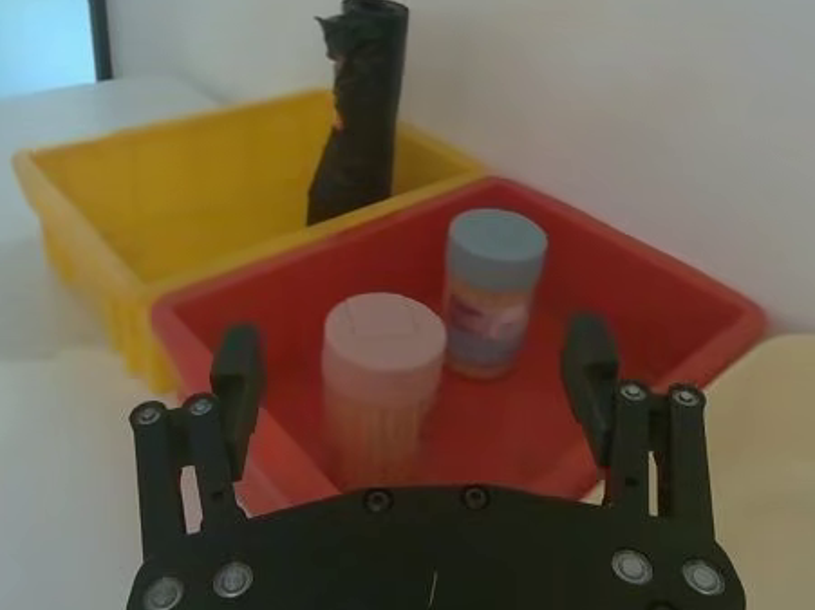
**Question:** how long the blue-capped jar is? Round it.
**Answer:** about 0.09 m

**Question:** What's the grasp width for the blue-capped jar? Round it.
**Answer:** about 0.04 m

